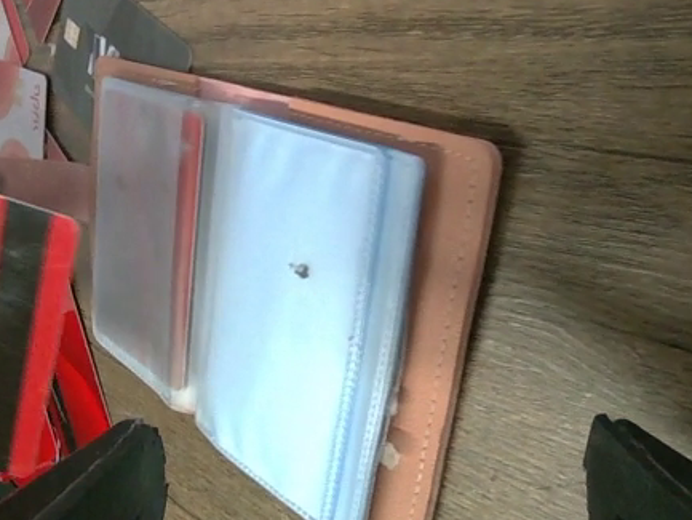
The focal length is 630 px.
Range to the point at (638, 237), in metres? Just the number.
0.105
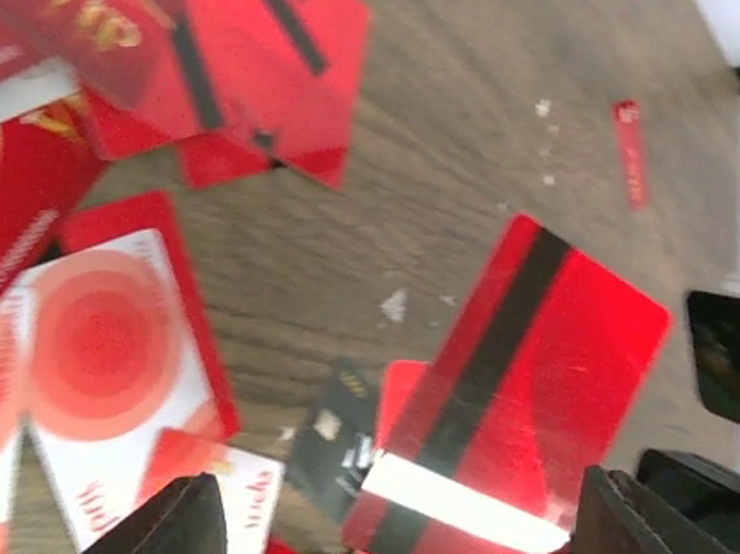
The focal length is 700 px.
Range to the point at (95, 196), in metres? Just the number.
0.203
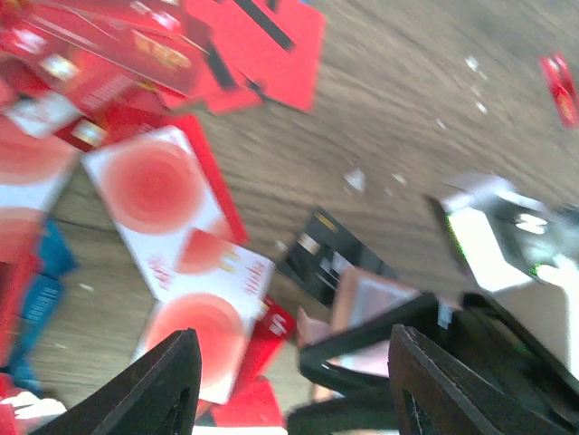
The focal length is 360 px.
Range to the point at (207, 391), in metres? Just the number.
0.195
